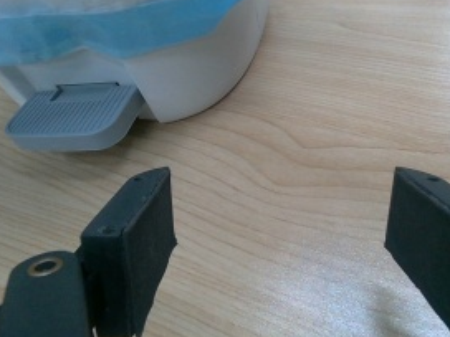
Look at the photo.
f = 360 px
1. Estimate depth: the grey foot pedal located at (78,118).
177 millimeters
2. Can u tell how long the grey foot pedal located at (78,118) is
69 millimeters
